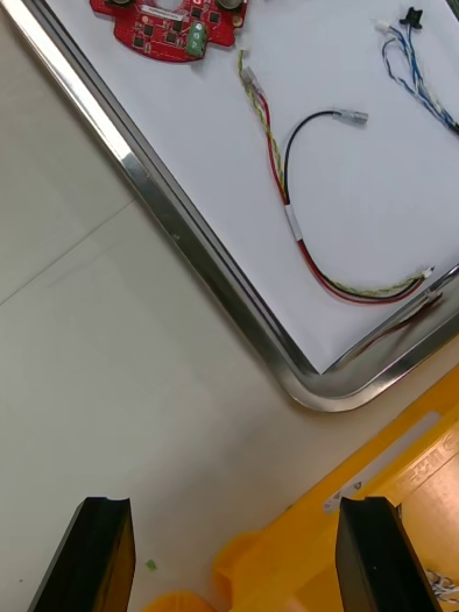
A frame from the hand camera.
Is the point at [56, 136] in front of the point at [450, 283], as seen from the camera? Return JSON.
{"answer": true}

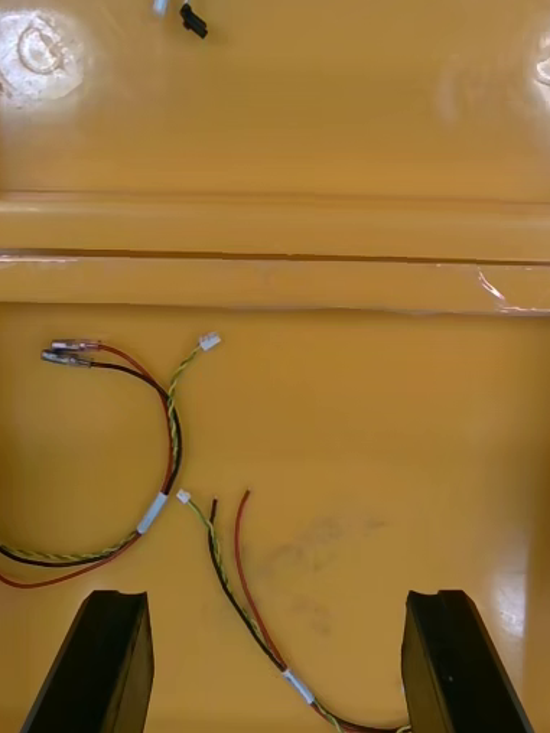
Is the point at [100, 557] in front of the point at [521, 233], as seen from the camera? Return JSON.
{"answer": false}

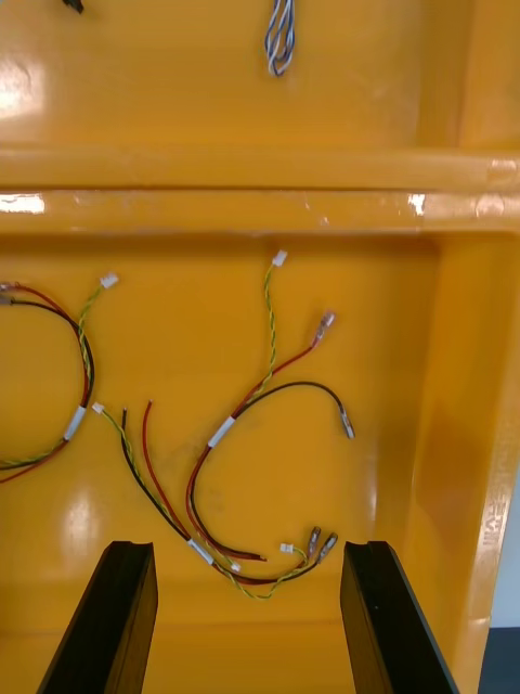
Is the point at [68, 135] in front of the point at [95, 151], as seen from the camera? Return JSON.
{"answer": false}

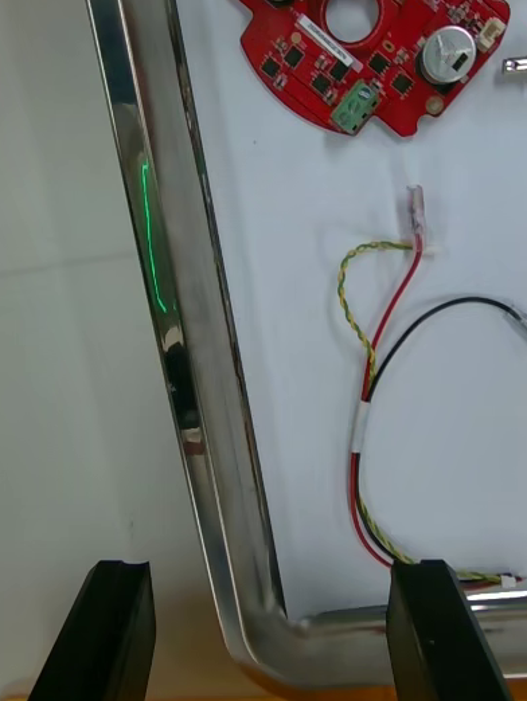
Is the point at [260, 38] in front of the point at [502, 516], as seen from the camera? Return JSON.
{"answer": true}

